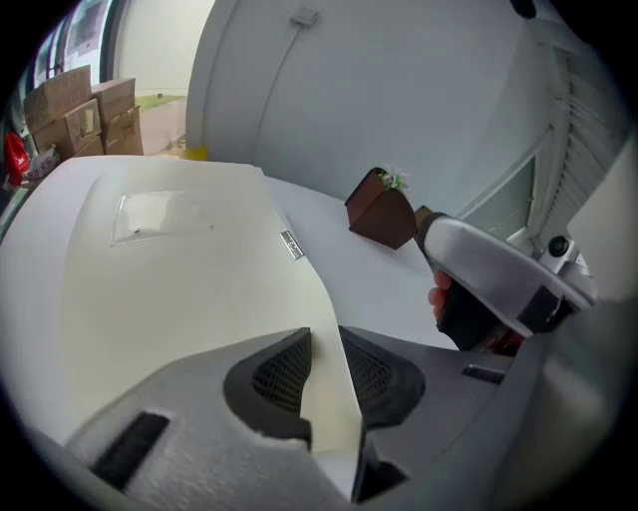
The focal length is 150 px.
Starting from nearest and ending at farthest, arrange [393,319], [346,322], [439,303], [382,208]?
[439,303]
[346,322]
[393,319]
[382,208]

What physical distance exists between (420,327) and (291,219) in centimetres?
32.8

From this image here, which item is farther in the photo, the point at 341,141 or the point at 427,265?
the point at 341,141

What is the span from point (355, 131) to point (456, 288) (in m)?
0.839

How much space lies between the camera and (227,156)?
24.59 inches

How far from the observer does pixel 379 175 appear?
10.75 inches

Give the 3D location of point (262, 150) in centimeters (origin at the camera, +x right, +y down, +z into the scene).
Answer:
(-28.9, -52.7, 64.2)

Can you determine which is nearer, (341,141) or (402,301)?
(402,301)

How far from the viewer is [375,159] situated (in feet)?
2.467

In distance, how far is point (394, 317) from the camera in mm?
237

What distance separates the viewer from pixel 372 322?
214 millimetres

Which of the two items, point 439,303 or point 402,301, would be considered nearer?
point 439,303

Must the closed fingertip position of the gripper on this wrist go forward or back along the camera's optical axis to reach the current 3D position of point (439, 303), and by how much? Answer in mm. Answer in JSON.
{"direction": "back", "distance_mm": 22}

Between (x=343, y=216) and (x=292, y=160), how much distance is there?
1.951 ft

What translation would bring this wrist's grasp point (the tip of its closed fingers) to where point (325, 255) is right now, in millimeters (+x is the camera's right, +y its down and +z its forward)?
(1, -51, 135)

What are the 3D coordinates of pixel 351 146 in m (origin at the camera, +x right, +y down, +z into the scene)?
(0.164, -0.570, 0.681)

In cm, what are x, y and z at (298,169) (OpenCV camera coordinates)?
(-11.9, -47.4, 76.2)

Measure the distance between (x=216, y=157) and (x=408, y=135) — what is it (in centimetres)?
103.3

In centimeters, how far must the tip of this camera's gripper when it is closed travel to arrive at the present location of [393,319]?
18.3

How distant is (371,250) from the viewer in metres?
0.311

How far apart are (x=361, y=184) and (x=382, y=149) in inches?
24.56

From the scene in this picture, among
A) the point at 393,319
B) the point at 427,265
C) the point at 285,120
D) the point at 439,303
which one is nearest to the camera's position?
the point at 439,303

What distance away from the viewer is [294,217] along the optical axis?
265mm

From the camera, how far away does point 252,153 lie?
644mm

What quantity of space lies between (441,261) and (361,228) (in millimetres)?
257

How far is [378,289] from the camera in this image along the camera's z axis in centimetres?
25.6

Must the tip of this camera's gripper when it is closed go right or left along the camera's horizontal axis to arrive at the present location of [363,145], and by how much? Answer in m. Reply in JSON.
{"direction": "right", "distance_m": 0.221}
